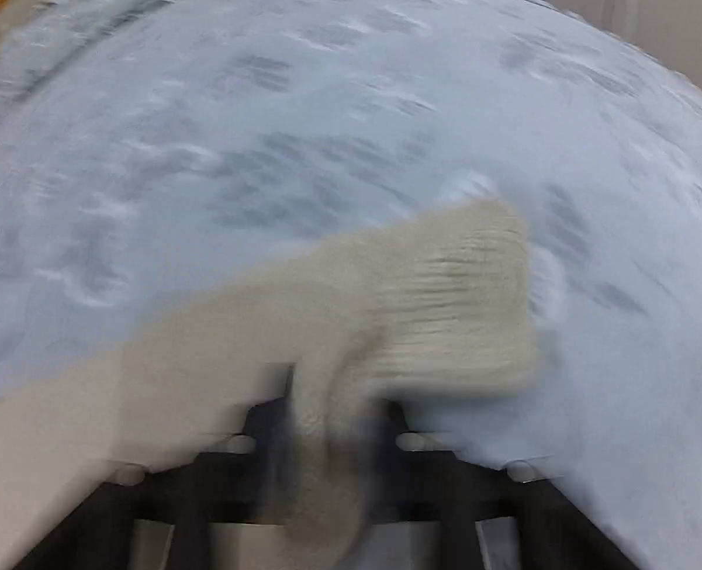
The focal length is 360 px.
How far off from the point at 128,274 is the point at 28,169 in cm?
34.4

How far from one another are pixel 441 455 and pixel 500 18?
1.293 ft

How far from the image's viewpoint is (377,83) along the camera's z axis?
0.224 metres

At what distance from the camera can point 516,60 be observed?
0.734 ft

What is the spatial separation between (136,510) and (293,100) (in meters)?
0.249

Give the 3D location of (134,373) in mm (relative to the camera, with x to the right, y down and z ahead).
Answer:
(-98, 41, 141)

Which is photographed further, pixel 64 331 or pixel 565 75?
pixel 565 75

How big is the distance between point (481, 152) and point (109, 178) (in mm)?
266

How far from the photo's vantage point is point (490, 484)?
7.2cm

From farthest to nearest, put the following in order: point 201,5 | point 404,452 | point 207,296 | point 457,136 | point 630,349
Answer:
point 201,5
point 457,136
point 207,296
point 630,349
point 404,452

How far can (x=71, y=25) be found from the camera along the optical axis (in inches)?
22.70

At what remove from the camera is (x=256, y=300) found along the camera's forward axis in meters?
0.149

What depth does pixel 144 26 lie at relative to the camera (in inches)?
22.55

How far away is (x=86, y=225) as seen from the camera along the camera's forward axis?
0.677 feet

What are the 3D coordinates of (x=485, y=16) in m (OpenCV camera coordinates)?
(0.146, -0.276, 0.278)

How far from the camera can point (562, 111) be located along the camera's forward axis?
0.186 meters

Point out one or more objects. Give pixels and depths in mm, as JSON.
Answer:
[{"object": "ribbed cuff", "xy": [467, 314], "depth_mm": 129}]

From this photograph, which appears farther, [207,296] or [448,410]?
[207,296]
